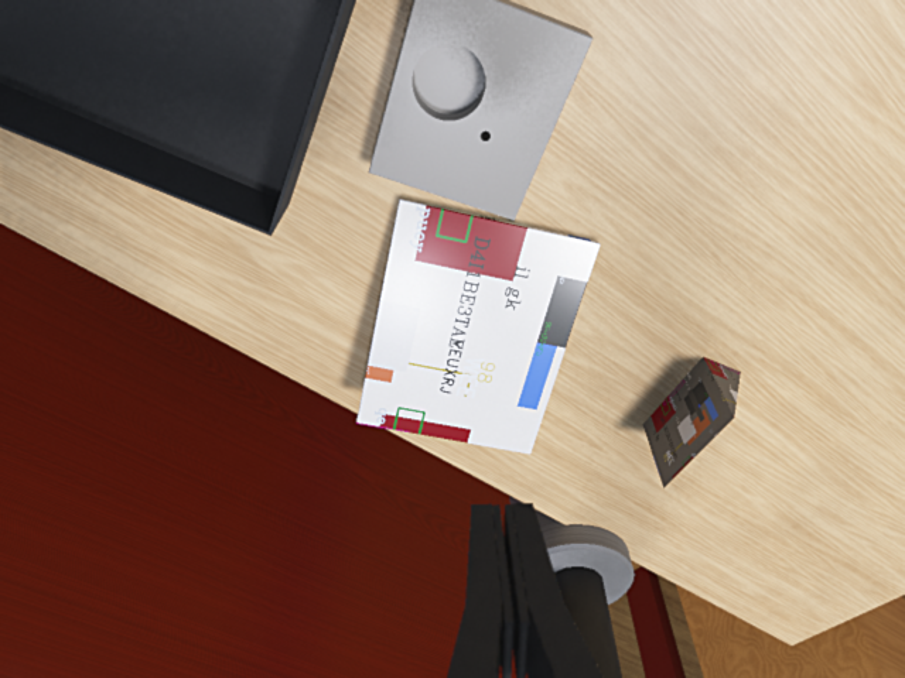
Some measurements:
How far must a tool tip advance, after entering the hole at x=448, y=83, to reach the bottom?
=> Roughly 10 mm
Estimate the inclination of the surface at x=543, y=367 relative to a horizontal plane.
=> Roughly 13 deg
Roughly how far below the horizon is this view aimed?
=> Roughly 54 deg
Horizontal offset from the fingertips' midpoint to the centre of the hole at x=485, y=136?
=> Roughly 16 mm
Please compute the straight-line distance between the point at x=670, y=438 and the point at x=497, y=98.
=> Roughly 221 mm
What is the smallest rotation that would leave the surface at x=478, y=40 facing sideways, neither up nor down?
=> Roughly 90 deg
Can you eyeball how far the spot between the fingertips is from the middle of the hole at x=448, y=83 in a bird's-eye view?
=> Roughly 42 mm
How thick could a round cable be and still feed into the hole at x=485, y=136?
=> Roughly 5 mm
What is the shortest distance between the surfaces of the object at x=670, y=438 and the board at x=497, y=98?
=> Roughly 150 mm
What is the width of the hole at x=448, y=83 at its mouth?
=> Roughly 31 mm
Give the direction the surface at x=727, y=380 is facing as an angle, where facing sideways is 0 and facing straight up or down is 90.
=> Roughly 0 deg
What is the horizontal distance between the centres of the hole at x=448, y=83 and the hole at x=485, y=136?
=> Roughly 27 mm
